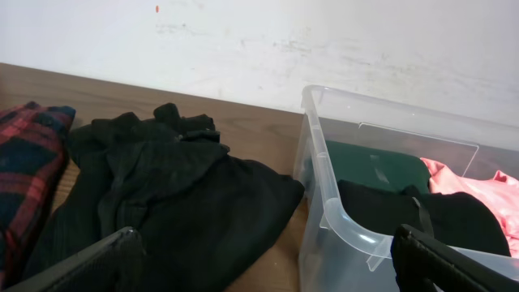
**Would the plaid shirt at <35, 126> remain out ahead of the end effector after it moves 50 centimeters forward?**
nope

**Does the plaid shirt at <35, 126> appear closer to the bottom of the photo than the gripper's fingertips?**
Nope.

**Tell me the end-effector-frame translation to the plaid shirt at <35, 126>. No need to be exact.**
You'd move 28 centimeters left, 5 centimeters down and 23 centimeters forward.

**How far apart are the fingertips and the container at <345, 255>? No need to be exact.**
11 centimeters away.

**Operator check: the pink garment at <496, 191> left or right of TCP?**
Easy: right.

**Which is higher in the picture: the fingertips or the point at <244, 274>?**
In the picture, the fingertips appear higher than the point at <244, 274>.

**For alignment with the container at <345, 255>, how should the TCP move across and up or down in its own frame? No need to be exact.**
Aligning the claw with the container at <345, 255> in the gripper frame takes 6 centimeters right and 7 centimeters down.

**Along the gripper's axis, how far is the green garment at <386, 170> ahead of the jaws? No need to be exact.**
Around 22 centimeters forward.

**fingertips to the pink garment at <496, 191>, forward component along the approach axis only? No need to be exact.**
24 centimeters forward.

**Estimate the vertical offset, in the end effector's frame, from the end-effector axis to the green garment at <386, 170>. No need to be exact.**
It's 10 centimeters down.

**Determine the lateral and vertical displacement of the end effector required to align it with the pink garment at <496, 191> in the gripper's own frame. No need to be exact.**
Move 34 centimeters right and 15 centimeters down.

